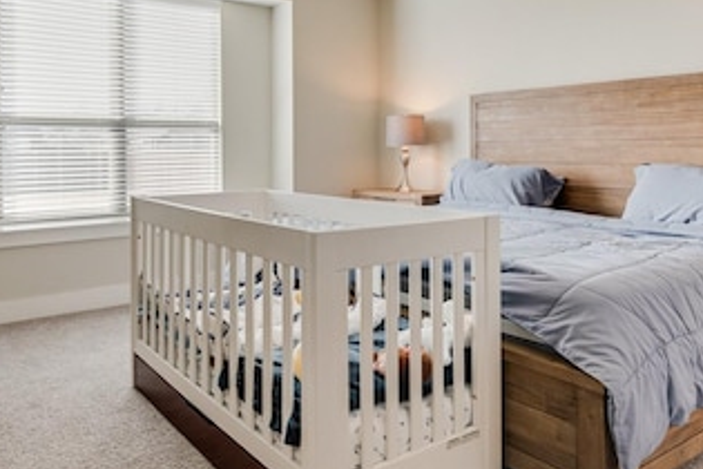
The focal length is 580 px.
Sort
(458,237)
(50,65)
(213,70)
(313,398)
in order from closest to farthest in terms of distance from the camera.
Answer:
(313,398) < (458,237) < (50,65) < (213,70)

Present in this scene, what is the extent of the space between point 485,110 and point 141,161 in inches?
96.4

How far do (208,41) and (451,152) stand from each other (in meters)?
2.02

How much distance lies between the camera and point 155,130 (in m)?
3.92

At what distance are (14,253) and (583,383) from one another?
2.93 metres

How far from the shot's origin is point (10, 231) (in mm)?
3071

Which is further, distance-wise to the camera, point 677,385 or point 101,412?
point 101,412

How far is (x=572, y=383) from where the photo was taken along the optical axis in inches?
68.7

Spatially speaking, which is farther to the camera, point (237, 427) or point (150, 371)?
point (150, 371)

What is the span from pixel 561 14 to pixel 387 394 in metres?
3.10

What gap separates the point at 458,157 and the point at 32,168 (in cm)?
301

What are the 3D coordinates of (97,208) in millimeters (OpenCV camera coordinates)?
(-1745, -167, 3707)

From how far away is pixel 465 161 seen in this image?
4.08m

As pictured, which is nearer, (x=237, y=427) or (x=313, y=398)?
(x=313, y=398)

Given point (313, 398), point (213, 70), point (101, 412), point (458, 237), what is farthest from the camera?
point (213, 70)

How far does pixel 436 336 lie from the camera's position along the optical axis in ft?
5.42

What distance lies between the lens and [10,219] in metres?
3.27

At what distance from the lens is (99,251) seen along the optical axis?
353cm

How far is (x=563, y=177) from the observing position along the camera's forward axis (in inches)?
151

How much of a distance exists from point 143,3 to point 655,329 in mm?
3456

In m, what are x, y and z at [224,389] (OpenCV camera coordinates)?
(-0.41, 0.47, 1.84)

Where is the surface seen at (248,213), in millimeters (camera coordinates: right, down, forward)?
(-489, -103, 2636)

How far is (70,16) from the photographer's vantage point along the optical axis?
3337 millimetres
